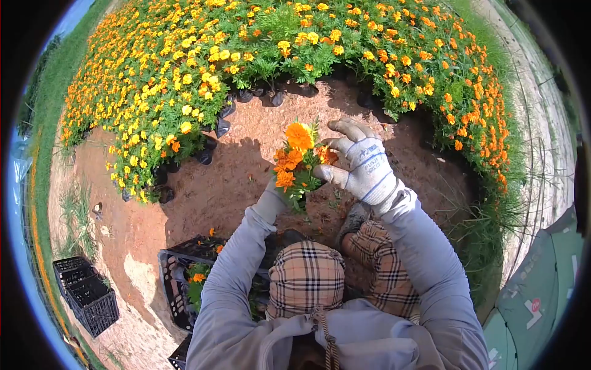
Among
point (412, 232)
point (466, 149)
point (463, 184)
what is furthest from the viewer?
point (463, 184)

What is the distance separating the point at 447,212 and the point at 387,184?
0.786 metres

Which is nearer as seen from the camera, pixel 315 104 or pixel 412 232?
pixel 412 232

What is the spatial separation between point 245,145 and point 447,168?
99.4 cm

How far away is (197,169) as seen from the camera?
77.8 cm

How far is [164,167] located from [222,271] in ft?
2.181

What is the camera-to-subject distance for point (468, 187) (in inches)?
27.64

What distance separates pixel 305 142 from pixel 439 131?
0.688 metres

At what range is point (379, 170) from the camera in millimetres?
244

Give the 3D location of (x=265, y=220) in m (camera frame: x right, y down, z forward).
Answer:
(-0.063, 0.058, 0.356)

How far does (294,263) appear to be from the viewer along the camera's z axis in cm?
30.9

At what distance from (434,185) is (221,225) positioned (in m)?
0.999

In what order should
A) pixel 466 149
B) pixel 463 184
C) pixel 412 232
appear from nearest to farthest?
1. pixel 412 232
2. pixel 466 149
3. pixel 463 184

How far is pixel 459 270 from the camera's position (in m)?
0.211

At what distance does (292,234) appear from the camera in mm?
699

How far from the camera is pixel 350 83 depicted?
71.0cm

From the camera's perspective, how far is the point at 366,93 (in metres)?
0.680

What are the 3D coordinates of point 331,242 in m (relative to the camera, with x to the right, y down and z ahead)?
(0.133, 0.212, 0.746)

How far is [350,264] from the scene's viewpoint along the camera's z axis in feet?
2.474

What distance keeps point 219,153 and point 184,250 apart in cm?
43.5

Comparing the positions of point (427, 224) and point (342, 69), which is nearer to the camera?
point (427, 224)

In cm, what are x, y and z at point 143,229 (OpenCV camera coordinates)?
(-88.8, 22.5, 79.7)
